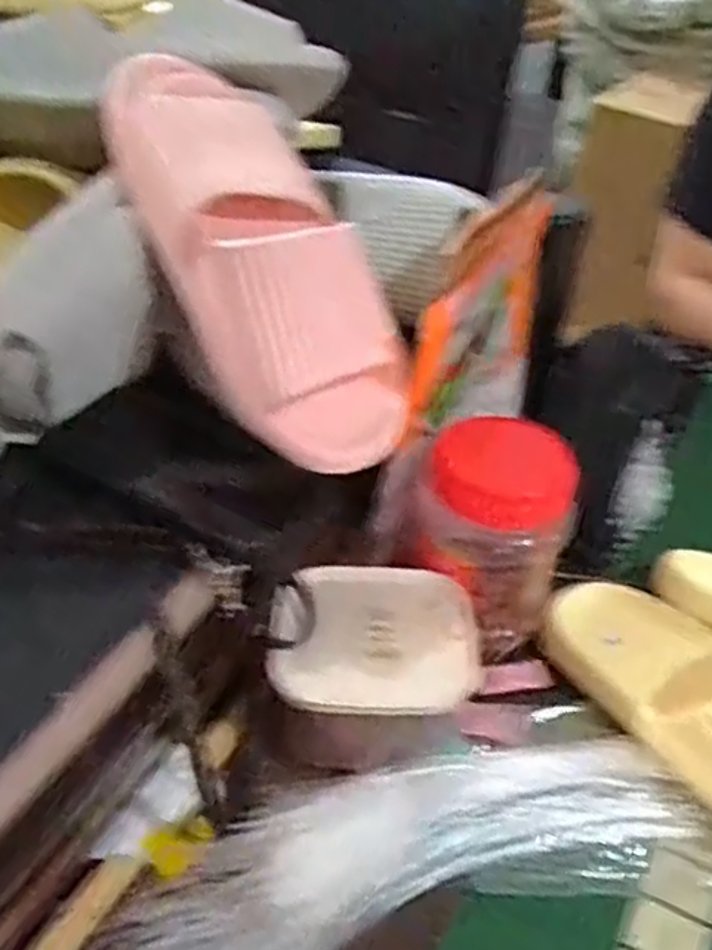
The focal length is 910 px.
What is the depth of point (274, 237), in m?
0.49
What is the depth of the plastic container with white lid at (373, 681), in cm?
52.8
